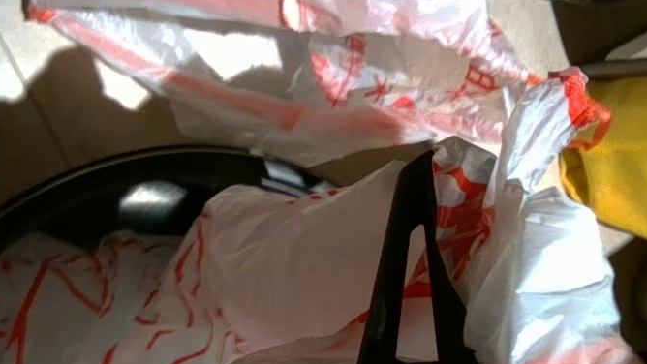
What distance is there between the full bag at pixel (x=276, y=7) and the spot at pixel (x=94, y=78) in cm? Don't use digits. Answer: Twenty-one centimetres
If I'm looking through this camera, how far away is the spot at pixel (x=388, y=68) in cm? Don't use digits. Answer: Forty-four centimetres
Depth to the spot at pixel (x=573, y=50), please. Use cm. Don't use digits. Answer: Seventy-one centimetres
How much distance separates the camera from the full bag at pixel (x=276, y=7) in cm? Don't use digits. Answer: Thirty-eight centimetres
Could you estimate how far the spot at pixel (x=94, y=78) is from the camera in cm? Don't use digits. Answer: Fifty-three centimetres
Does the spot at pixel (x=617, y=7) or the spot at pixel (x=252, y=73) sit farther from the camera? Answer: The spot at pixel (x=617, y=7)
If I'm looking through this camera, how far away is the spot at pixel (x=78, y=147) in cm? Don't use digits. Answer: Fifty-three centimetres
